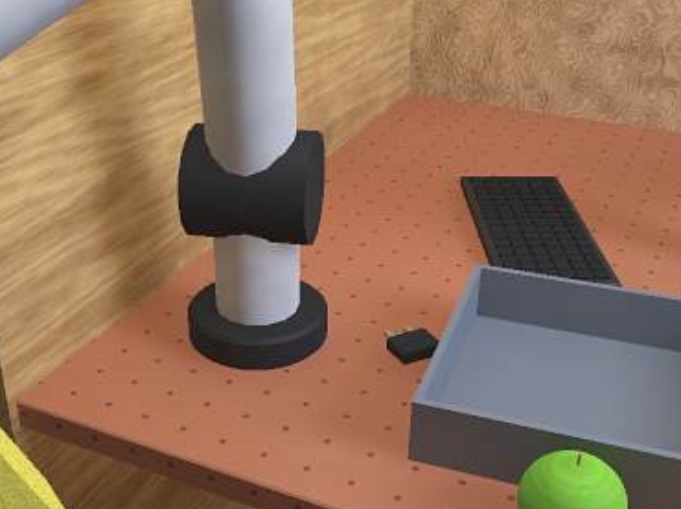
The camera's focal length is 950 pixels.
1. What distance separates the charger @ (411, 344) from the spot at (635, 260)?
13.7 inches
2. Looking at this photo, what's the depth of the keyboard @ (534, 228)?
45.3 inches
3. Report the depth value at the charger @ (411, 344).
36.2 inches
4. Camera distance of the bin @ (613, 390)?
34.7 inches
